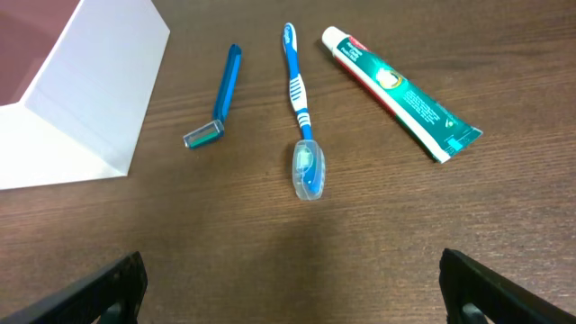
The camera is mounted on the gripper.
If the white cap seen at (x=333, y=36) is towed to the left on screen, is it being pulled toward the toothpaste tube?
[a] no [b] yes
[a]
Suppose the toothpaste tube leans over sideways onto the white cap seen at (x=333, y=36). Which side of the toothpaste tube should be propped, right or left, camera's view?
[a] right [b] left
[b]
